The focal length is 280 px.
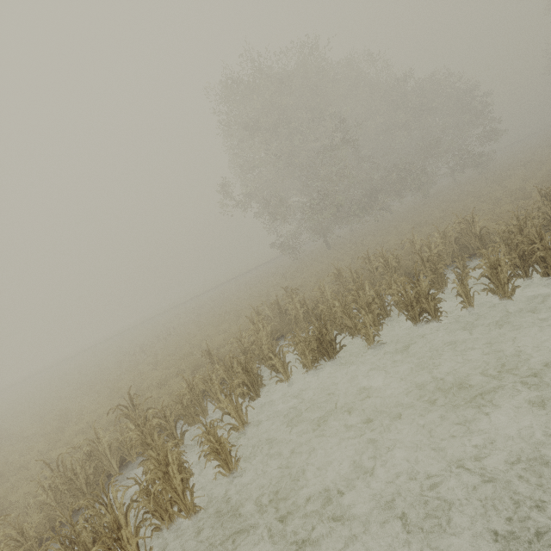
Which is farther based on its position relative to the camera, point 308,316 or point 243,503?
point 308,316

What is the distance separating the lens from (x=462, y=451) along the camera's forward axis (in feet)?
16.1

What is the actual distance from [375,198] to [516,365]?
69.5 ft

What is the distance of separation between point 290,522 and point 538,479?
404 cm

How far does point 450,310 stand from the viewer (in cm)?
894

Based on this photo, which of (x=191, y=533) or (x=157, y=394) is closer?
(x=191, y=533)

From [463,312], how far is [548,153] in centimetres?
2615

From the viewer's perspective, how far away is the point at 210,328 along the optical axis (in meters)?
17.9

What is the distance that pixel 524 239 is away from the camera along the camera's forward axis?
7.59 m

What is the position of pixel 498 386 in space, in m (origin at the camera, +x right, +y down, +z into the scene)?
(4.70, 2.34, 5.79)

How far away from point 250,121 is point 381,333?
710 inches

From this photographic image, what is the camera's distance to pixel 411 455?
525 centimetres

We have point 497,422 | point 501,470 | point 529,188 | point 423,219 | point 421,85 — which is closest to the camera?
point 501,470

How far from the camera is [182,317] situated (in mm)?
28906

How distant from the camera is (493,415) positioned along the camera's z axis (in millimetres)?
5262

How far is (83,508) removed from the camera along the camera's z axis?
7.22 meters

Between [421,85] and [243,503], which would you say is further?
[421,85]

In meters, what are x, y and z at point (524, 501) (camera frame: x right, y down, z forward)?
(3.52, 3.19, 3.89)

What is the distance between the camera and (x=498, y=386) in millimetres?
5820

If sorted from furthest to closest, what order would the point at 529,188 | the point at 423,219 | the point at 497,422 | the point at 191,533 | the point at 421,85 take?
the point at 421,85 > the point at 423,219 > the point at 529,188 > the point at 191,533 > the point at 497,422

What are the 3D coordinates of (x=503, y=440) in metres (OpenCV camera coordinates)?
(3.95, 2.86, 4.77)

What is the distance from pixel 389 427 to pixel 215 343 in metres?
9.38

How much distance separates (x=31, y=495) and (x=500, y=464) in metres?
12.0
